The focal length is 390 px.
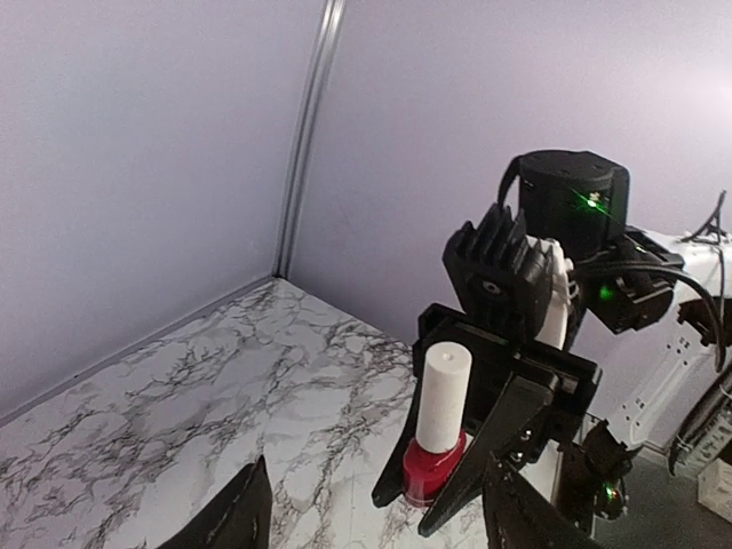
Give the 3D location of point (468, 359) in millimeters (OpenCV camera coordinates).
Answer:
(30, 24, 117)

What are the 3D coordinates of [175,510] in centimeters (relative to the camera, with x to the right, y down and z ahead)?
(-23.9, 27.6, 36.9)

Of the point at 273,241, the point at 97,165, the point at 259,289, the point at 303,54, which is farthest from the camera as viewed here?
the point at 273,241

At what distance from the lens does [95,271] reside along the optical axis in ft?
1.595

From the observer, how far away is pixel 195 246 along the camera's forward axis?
66.4 centimetres

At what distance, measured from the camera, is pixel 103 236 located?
479 mm

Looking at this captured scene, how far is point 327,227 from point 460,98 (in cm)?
39.7

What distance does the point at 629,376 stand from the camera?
2.083 ft

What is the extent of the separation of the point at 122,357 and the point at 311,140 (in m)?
0.577

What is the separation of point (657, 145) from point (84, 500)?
38.31 inches

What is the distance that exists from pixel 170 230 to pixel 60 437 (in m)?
0.381

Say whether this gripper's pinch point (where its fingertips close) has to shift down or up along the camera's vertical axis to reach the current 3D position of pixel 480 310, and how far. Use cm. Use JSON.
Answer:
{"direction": "up", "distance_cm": 4.1}

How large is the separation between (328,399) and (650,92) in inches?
29.13

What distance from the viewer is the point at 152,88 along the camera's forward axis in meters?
0.447

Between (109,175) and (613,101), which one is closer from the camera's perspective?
(109,175)

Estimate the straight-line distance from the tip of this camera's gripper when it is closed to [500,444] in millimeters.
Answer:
77

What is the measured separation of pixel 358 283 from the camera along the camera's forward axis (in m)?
0.856

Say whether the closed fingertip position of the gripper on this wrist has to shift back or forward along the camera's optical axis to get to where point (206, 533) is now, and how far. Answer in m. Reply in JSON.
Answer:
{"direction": "back", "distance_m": 0.032}

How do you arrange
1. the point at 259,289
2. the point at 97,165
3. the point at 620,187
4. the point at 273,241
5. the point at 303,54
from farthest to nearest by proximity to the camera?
the point at 273,241
the point at 259,289
the point at 303,54
the point at 97,165
the point at 620,187

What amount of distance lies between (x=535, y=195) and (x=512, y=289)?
10.0 centimetres

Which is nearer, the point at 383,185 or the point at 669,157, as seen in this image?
the point at 669,157

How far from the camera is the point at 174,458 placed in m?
0.432

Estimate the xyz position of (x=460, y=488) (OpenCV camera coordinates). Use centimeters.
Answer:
(3.6, 8.5, 14.1)

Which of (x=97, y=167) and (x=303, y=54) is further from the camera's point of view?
(x=303, y=54)

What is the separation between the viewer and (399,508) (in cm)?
45.6

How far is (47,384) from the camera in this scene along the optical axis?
0.448 m

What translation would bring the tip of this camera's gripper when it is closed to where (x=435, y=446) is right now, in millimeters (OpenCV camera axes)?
(22, 8, 40)
